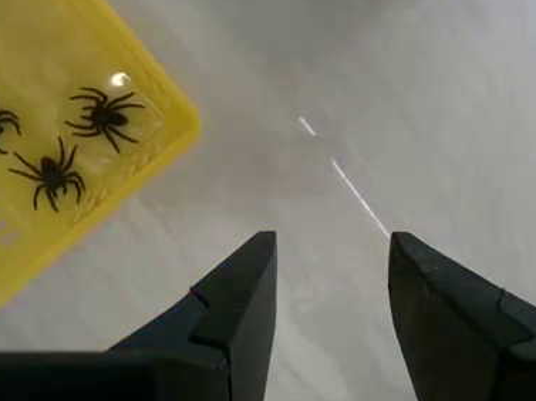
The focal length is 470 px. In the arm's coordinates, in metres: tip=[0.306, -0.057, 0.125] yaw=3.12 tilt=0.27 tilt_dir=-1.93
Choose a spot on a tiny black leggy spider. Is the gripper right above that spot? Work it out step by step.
Tiny black leggy spider: at (53, 174)
Where the gripper would land: (295, 189)
Offset right in the image ≈ -0.115 m
Offset up in the image ≈ 0.010 m
Image right, in the arm's axes = (cos(yaw), sin(yaw)) = (cos(3.12), sin(3.12)) = (-1.000, 0.022)
Image up, in the arm's axes = (-sin(yaw), cos(yaw)) = (-0.022, -1.000)
Move = offset right × image right + offset up × image up = -0.115 × (-1.000, 0.022) + 0.010 × (-0.022, -1.000) = (0.115, -0.013) m
New position = tip + move = (0.306, -0.057) + (0.115, -0.013) = (0.421, -0.070) m
Distance to move = √(0.115² + (-0.013)²) = 0.116 m
Lined up (within 0.02 m)? 0.116 ≥ 0.02, so no
